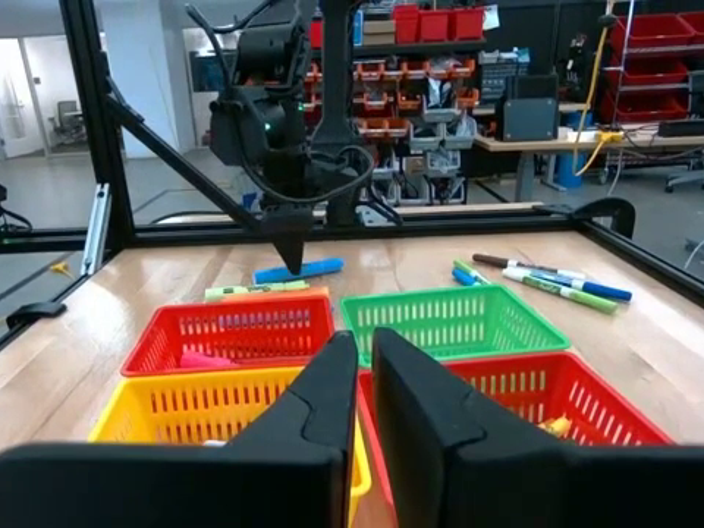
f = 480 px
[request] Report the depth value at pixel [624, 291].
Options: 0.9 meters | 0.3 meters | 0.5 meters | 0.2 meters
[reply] 0.5 meters
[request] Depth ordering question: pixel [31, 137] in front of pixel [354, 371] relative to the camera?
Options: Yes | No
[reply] No
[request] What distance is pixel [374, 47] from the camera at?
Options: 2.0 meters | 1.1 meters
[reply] 2.0 meters
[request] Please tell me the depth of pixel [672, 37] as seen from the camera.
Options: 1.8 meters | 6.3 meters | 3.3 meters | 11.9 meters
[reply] 3.3 meters
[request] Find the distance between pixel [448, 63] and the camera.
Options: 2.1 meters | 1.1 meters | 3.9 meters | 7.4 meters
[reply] 2.1 meters
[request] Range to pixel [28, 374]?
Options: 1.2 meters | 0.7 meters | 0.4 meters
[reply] 0.4 meters
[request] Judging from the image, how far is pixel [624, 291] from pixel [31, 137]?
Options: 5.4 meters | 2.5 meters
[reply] 5.4 meters
